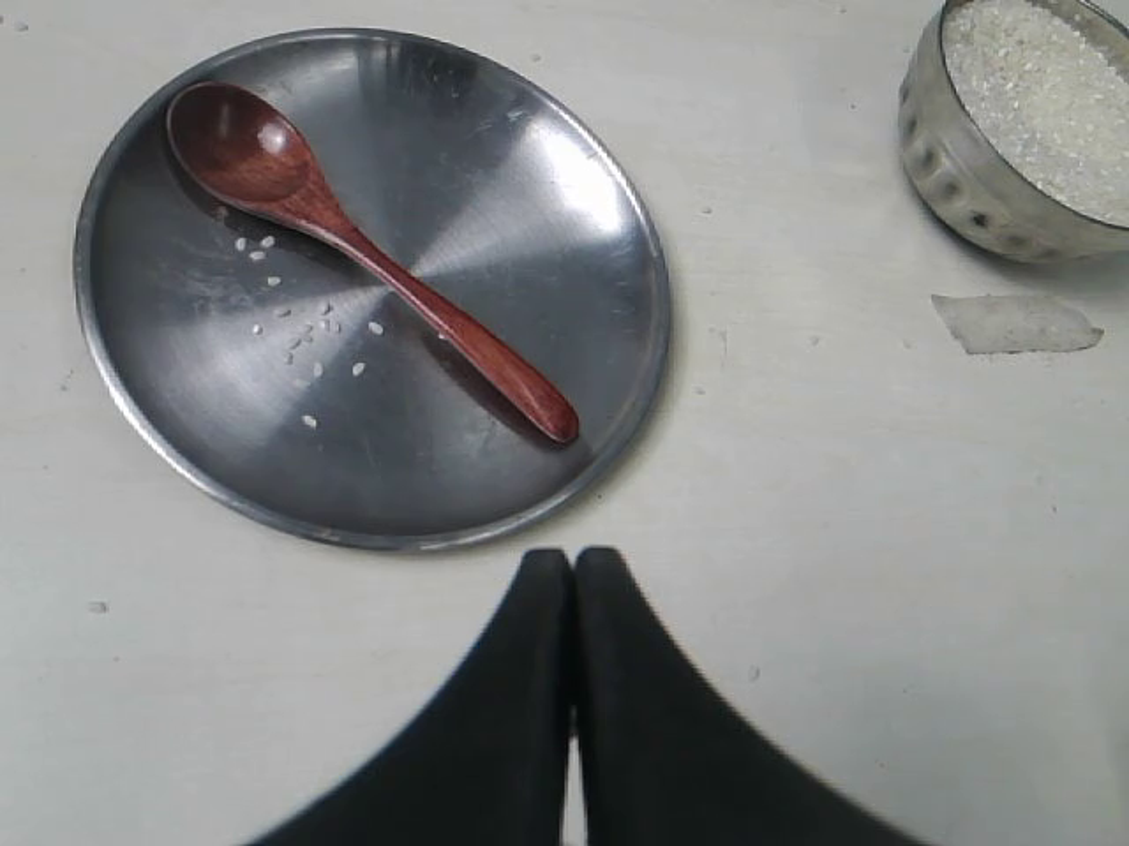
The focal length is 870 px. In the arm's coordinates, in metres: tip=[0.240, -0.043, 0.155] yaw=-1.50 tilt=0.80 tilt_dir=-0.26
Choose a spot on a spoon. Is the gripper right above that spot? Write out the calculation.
Spoon: pixel (237, 145)
Going straight down, the gripper lands at: (392, 681)
Error right in the picture: about -0.068 m
Error up in the picture: about 0.174 m
Picture right, in the arm's axes = (cos(yaw), sin(yaw)) = (cos(-1.50), sin(-1.50)) = (0.071, -0.997)
Picture up, in the arm's axes = (-sin(yaw), cos(yaw)) = (0.997, 0.071)
Move = error right * picture right + error up * picture up = -0.068 * (0.071, -0.997) + 0.174 * (0.997, 0.071) = (0.169, 0.080) m
Goal = tip + move = (0.240, -0.043) + (0.169, 0.080) = (0.409, 0.037) m
Length of the move = sqrt(0.169^2 + 0.080^2) = 0.187 m
Lined up (within 0.02 m)? 0.187 >= 0.02, so no
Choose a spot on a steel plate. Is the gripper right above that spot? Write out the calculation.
Steel plate: pixel (456, 163)
Going straight down, the gripper lands at: (392, 681)
Error right in the picture: about 0.009 m
Error up in the picture: about 0.189 m
Picture right, in the arm's axes = (cos(yaw), sin(yaw)) = (cos(-1.50), sin(-1.50)) = (0.071, -0.997)
Picture up, in the arm's axes = (-sin(yaw), cos(yaw)) = (0.997, 0.071)
Move = error right * picture right + error up * picture up = 0.009 * (0.071, -0.997) + 0.189 * (0.997, 0.071) = (0.189, 0.004) m
Goal = tip + move = (0.240, -0.043) + (0.189, 0.004) = (0.429, -0.039) m
Length of the move = sqrt(0.189^2 + 0.004^2) = 0.189 m
Lined up (within 0.02 m)? 0.189 >= 0.02, so no
